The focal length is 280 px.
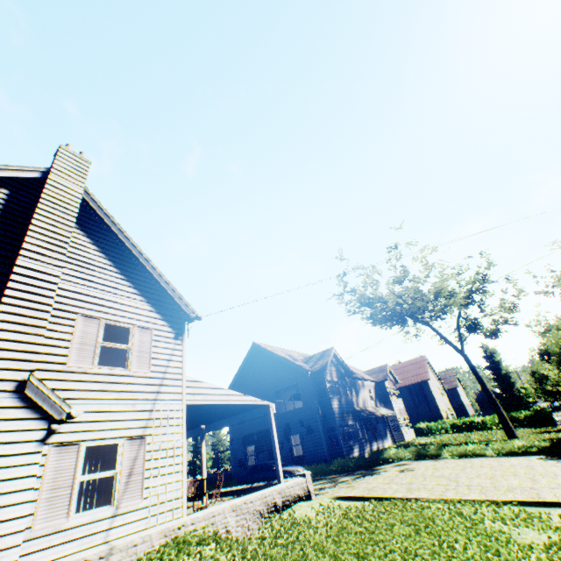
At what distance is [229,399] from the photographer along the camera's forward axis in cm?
1163

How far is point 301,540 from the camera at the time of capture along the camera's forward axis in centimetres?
822

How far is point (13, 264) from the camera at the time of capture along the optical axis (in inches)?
304

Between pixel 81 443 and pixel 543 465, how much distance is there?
18.5m

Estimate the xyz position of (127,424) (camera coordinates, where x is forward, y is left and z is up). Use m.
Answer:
(8.27, 4.51, -4.25)

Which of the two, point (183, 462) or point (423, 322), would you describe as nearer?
point (183, 462)

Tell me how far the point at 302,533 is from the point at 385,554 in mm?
3004

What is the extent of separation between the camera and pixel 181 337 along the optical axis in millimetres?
11172

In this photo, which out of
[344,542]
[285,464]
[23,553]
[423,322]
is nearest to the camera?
[23,553]

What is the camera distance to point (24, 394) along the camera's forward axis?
20.9 feet

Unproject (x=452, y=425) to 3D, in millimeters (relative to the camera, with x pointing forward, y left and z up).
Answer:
(36344, -22317, -18797)

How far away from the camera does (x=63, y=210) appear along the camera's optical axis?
29.8 feet

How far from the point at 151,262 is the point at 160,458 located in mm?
6789

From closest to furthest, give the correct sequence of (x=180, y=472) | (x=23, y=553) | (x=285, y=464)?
(x=23, y=553) → (x=180, y=472) → (x=285, y=464)

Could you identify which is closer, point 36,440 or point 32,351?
point 36,440

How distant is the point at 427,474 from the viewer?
45.3 ft

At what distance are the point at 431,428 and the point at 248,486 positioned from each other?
3398 centimetres

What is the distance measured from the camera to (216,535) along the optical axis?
8.42 metres

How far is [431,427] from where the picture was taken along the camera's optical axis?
38312 millimetres

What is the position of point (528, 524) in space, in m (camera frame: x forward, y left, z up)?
(7.25, -6.40, -6.31)

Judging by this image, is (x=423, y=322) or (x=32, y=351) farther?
(x=423, y=322)

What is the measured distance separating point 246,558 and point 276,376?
729 inches

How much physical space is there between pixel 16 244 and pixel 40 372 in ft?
12.6
